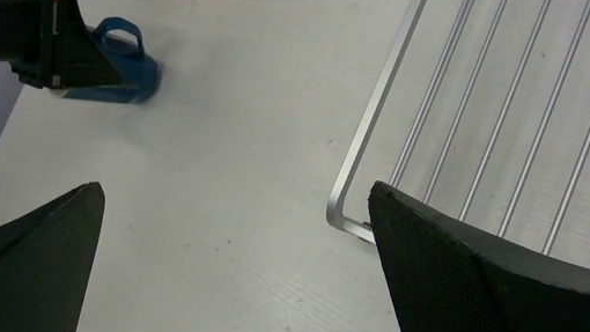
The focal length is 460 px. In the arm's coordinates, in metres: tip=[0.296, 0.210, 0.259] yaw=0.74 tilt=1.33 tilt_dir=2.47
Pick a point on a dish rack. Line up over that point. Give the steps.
Dish rack: pixel (535, 123)
Going straight down, the gripper lands at: (417, 257)
Error right in the picture ≈ 0.096 m
Error up in the picture ≈ 0.086 m
Picture right, in the arm's axes = (cos(yaw), sin(yaw)) = (cos(0.74), sin(0.74)) = (0.738, 0.674)
Picture up, in the arm's axes = (-sin(yaw), cos(yaw)) = (-0.674, 0.738)
Move = error right * picture right + error up * picture up = 0.096 * (0.738, 0.674) + 0.086 * (-0.674, 0.738) = (0.013, 0.128) m
Goal = tip + move = (0.296, 0.210) + (0.013, 0.128) = (0.309, 0.338) m
Length of the move = sqrt(0.013^2 + 0.128^2) = 0.129 m
Lined up already (within 0.02 m)? 0.129 >= 0.02, so no
